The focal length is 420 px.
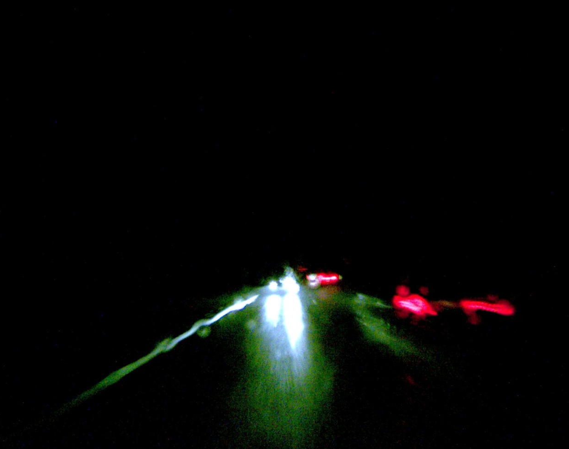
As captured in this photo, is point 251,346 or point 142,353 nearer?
point 142,353

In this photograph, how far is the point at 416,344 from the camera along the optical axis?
7.12 meters

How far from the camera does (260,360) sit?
7817 millimetres

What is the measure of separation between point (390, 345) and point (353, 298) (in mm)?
16802

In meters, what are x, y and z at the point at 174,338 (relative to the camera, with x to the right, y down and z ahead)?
(-2.66, 2.73, 9.77)

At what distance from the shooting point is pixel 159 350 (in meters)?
8.60

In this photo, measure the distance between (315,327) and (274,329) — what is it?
47.6 inches

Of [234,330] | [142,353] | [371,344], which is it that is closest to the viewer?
[142,353]

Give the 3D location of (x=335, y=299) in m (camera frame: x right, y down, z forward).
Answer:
(2.98, 4.38, 24.37)

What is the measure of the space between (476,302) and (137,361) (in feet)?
19.0

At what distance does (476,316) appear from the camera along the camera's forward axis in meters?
6.18

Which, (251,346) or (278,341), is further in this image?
(278,341)

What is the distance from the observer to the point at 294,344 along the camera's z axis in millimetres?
9395

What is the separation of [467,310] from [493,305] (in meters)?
0.35

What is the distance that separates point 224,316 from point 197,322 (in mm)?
3544

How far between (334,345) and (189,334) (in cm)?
404

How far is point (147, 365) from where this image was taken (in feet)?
24.3

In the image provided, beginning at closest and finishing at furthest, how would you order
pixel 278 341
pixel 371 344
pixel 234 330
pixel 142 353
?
1. pixel 142 353
2. pixel 371 344
3. pixel 278 341
4. pixel 234 330

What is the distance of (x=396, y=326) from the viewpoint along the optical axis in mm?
7886

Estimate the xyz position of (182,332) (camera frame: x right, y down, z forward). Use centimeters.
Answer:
(-276, 292, 1104)

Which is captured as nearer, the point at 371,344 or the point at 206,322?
the point at 371,344

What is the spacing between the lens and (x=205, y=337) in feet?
35.9

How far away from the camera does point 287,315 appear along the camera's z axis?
51.2ft
